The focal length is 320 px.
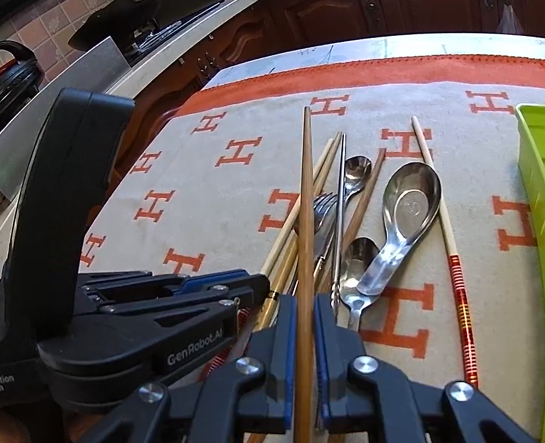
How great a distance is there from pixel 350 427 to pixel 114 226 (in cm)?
35.9

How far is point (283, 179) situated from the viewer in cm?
27.3

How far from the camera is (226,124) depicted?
15.32 inches

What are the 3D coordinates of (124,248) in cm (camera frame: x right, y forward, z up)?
(-16.0, 31.0, -2.9)

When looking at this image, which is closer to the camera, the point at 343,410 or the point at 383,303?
the point at 343,410

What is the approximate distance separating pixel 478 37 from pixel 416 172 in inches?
13.20

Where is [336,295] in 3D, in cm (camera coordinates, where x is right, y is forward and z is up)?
(3.7, 17.5, -4.3)

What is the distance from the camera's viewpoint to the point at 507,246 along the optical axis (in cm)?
15.2

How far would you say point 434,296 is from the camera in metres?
0.157

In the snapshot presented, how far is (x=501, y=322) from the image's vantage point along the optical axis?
129mm

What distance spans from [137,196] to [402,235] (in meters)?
0.314

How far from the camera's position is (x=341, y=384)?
0.243 feet

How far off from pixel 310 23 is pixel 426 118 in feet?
2.703

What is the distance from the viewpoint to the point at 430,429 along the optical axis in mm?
60

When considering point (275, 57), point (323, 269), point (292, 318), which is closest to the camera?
point (292, 318)

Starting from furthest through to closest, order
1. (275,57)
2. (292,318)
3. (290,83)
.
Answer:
(275,57)
(290,83)
(292,318)

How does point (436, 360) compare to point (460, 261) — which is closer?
point (436, 360)

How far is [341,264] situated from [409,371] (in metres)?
0.077

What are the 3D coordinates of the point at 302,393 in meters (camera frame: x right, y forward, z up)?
(0.009, 0.095, -0.058)

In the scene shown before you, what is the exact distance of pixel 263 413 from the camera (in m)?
0.067

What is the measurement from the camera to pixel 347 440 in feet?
0.419

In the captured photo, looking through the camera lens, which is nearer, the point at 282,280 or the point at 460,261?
the point at 460,261
